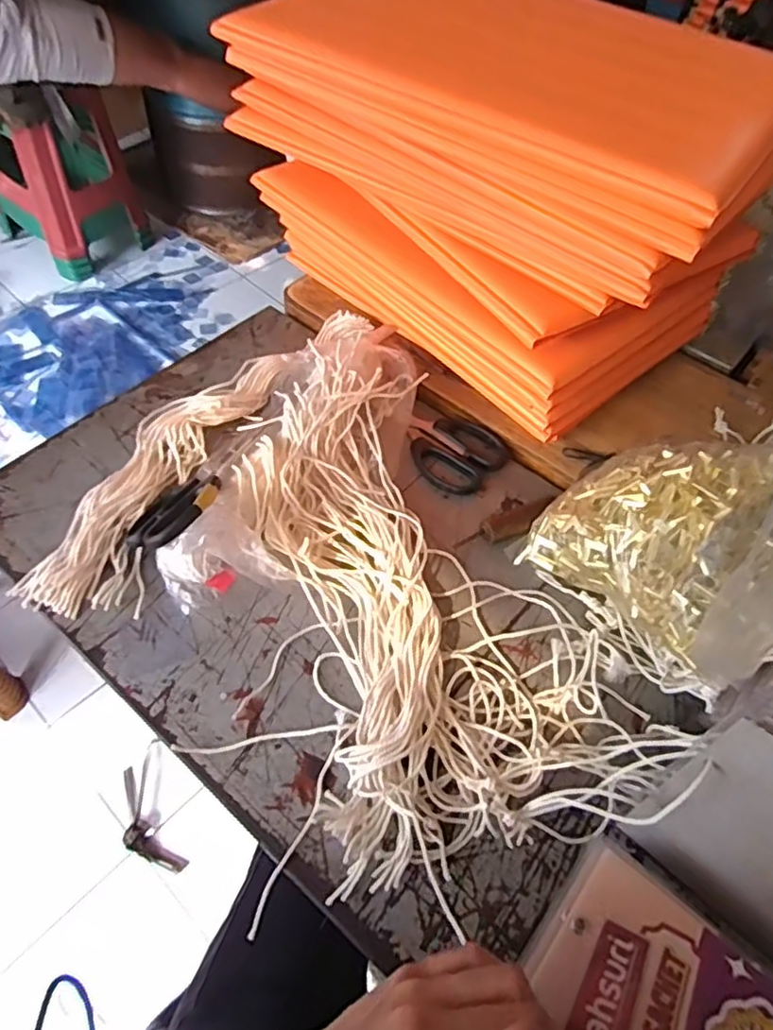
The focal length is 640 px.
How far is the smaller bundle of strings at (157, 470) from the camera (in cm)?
52.3
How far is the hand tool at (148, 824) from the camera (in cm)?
116.7
